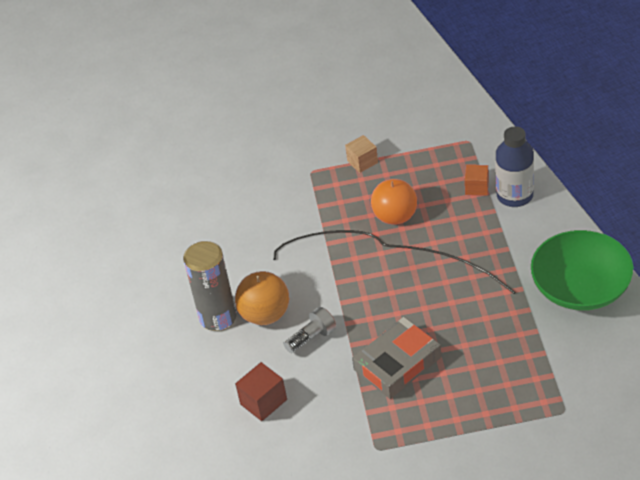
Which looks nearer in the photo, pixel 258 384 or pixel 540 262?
pixel 258 384

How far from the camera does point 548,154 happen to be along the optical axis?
3209mm

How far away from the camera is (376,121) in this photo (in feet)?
7.34

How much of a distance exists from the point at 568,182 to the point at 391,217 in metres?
1.18

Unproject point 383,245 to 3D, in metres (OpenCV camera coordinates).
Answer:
(0.090, 0.008, 2.056)

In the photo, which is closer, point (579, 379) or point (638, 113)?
point (579, 379)

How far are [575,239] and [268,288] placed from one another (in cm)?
43.1

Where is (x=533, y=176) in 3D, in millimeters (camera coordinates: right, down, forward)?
(305, -91, 2064)

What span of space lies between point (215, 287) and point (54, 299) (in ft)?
0.91

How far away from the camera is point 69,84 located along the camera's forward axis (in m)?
2.37

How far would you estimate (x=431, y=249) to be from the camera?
2.04m

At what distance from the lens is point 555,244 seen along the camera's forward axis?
1992 mm

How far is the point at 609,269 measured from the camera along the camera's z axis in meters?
1.98

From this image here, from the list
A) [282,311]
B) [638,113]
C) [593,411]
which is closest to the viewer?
[593,411]

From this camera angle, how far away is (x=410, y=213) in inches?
80.97

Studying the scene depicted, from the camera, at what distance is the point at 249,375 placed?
186.8cm

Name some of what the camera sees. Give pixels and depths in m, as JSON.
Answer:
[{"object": "cube", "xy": [476, 180], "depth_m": 2.083}, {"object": "bowl", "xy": [581, 269], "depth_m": 1.986}]

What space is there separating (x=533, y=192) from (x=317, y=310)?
1.253ft
